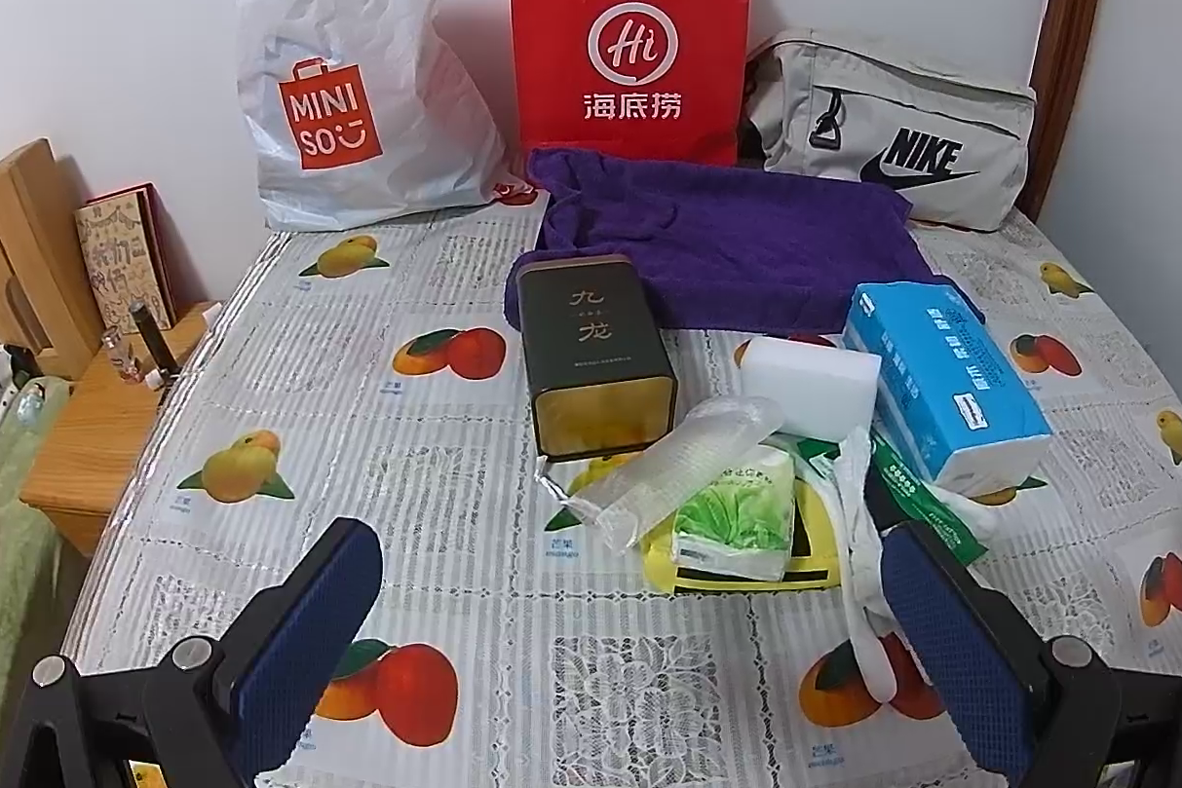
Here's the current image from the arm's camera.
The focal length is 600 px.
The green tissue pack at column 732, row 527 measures fifty millimetres across.
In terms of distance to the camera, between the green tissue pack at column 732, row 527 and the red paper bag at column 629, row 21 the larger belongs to the red paper bag.
